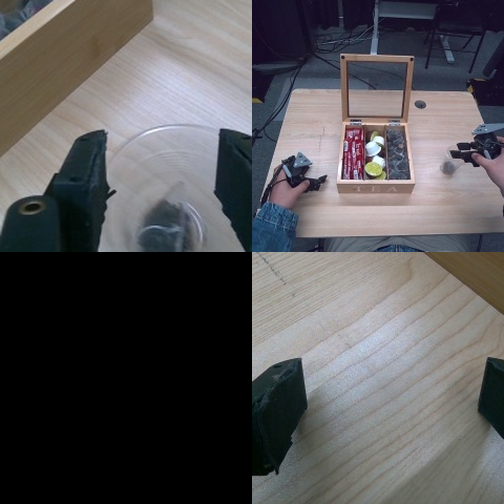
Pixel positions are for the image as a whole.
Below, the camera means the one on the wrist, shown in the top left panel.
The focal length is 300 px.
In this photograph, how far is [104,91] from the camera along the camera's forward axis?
0.26 metres

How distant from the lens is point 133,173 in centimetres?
21.9

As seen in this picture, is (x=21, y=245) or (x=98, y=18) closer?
(x=21, y=245)

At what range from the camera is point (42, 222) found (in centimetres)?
6.4

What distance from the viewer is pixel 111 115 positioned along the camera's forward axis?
0.800 feet

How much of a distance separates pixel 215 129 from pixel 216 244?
0.273ft

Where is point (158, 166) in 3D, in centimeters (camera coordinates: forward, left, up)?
(22.0, -2.4, -3.0)

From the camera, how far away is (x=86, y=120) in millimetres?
244

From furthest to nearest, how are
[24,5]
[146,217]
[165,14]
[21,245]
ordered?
[165,14]
[24,5]
[146,217]
[21,245]

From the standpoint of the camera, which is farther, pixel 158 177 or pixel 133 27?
pixel 133 27

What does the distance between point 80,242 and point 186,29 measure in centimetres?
24.3

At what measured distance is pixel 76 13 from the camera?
0.21 m

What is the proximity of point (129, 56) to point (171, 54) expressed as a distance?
0.04 metres

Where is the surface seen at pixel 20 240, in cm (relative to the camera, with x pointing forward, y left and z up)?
(5.9, 2.1, -2.2)

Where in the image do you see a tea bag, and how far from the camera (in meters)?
(165, 231), 0.198 meters

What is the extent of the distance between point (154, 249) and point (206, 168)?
2.66 inches

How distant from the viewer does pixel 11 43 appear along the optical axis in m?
0.19

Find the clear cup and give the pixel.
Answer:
(183,208)

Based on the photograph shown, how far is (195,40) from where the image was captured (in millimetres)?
270
